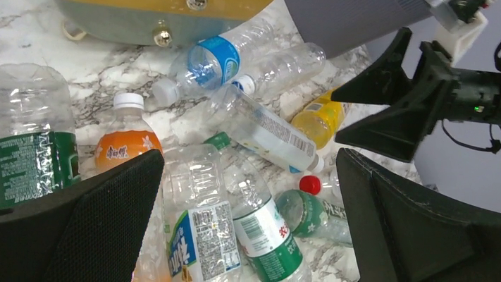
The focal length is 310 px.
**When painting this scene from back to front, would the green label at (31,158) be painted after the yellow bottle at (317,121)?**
Yes

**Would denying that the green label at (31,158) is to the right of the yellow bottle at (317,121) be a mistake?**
No

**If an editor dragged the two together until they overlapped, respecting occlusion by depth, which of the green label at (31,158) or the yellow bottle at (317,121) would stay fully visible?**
The green label

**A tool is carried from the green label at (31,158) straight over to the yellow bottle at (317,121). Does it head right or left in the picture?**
Right

